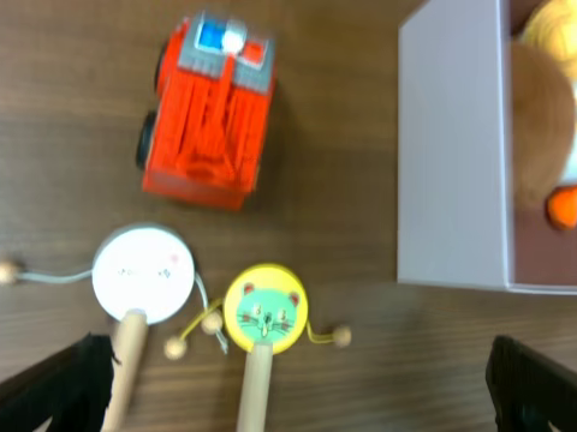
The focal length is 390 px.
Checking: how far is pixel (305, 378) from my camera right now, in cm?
23.6 cm.
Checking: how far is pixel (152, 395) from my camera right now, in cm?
20.9 cm.
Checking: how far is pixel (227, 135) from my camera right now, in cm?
16.7 cm.
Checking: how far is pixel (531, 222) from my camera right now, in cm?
31.0 cm.
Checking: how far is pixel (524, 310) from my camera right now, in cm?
29.9 cm.
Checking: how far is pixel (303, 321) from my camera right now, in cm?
23.1 cm.
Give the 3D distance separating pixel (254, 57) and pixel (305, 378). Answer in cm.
18.3 cm.
